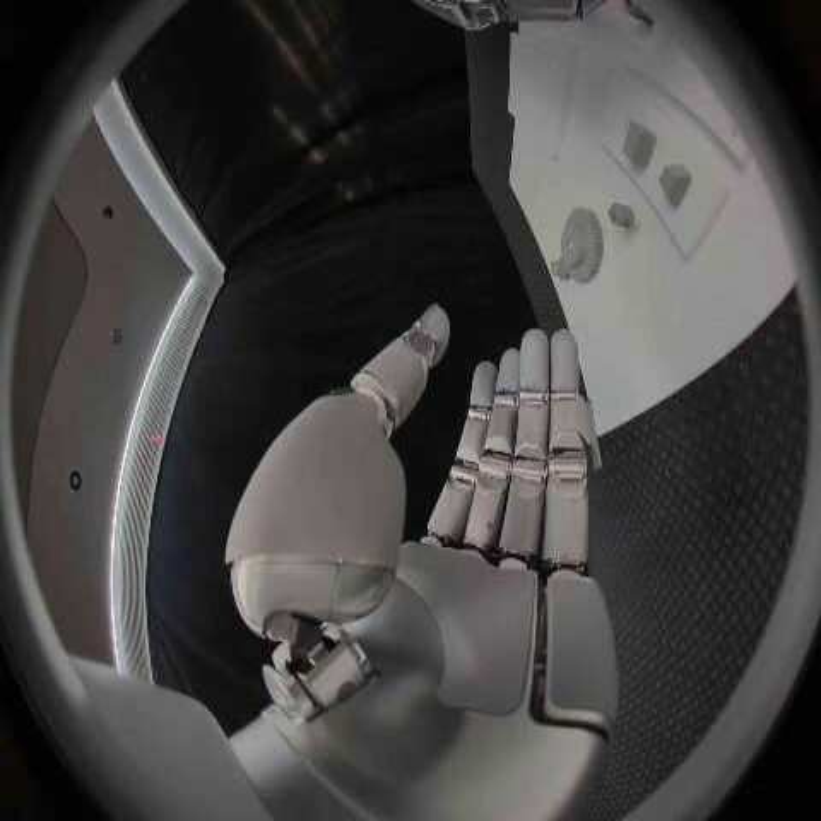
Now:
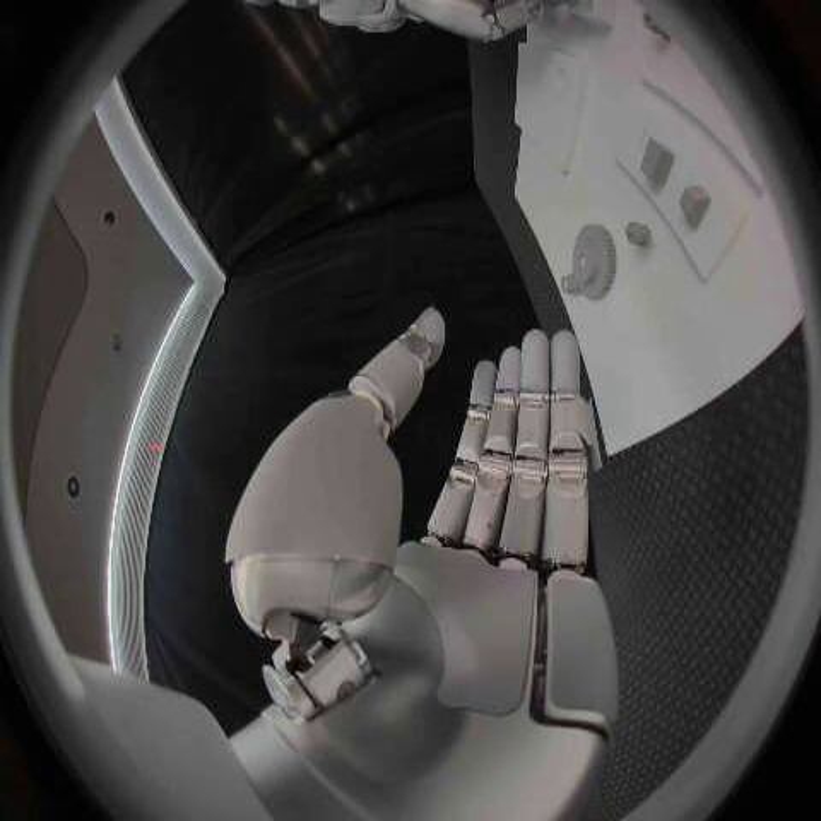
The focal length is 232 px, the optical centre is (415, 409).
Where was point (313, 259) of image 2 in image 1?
[312, 248]
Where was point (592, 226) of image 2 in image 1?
[580, 210]
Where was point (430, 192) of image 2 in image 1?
[428, 181]
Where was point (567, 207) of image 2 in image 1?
[556, 193]
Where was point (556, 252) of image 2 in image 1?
[547, 237]
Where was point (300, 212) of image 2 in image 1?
[299, 203]
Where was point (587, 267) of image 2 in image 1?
[575, 251]
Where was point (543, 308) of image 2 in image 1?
[537, 298]
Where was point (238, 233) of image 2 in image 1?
[237, 224]
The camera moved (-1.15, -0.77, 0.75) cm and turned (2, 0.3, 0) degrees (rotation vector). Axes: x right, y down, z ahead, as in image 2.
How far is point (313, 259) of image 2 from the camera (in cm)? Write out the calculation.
Same point in image 1: (312, 248)
Lens distortion: too large to triangulate
Depth ≈ 107.4 cm
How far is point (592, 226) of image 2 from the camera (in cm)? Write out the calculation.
Same point in image 1: (580, 210)
Lens distortion: too large to triangulate
Depth ≈ 15.7 cm
